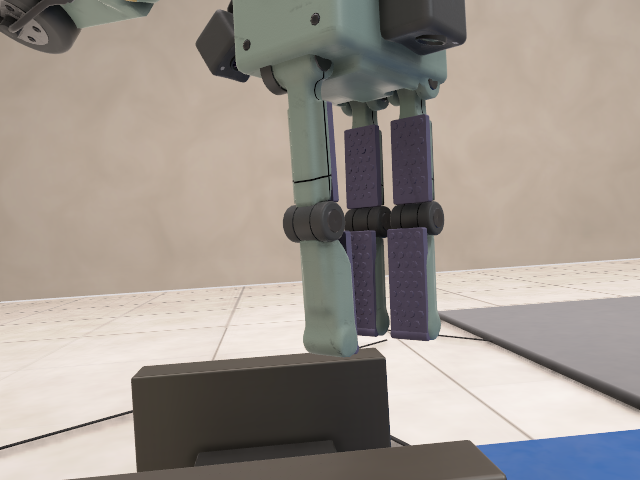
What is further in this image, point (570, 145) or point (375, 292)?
point (570, 145)

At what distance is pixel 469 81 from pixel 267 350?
2570 mm

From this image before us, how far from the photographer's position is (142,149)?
3.119 metres

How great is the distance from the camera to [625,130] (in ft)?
11.155

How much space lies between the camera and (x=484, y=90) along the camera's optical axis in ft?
10.868

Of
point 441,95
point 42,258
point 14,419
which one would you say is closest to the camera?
point 14,419

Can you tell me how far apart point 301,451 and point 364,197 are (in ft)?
0.609

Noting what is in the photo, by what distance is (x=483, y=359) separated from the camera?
104.9cm

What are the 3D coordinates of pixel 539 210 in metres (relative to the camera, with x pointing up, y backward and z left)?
(0.177, -3.346, -1.317)

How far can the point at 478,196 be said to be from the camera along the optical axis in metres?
3.309

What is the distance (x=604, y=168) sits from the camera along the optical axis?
11.111ft

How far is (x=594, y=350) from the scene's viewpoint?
3.248 feet

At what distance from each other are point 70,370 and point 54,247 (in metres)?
2.132

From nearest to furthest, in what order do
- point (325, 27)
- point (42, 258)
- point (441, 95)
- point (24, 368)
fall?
point (325, 27) → point (24, 368) → point (42, 258) → point (441, 95)

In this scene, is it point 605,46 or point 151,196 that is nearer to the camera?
point 151,196

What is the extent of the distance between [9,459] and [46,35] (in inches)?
20.03

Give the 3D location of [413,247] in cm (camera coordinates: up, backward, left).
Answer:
(-0.3, -23.6, -4.0)

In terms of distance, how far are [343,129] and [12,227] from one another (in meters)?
1.915

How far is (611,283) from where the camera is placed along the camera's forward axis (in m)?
2.158

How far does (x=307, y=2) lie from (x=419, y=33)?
4.2cm

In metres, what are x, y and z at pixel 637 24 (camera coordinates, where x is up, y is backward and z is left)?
(1.317, -3.407, -1.940)

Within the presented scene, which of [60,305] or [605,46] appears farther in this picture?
[605,46]

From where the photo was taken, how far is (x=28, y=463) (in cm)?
66.5
